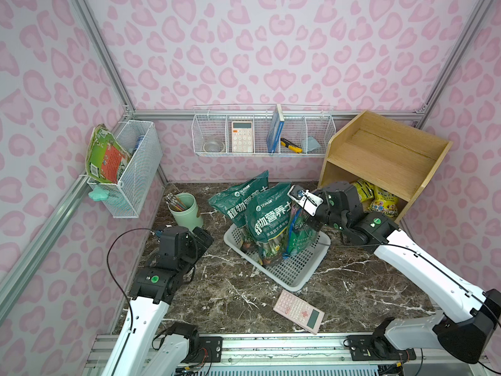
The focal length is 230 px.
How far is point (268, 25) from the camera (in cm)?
76.4
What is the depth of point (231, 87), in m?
0.912
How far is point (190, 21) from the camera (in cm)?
75.4
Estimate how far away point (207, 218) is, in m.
1.089
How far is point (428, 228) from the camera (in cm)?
99.0
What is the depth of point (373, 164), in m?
0.840
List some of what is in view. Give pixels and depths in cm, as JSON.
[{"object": "clear glass bowl", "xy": [209, 146], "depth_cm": 98.4}, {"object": "pink calculator", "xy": [301, 312], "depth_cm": 80.9}, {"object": "mint green star hook", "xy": [97, 194], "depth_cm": 63.6}, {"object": "yellow utility knife", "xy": [291, 146], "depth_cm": 98.6}, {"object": "green red seed packet", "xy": [106, 159], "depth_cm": 74.7}, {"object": "white orange calculator", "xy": [242, 131], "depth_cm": 95.5}]
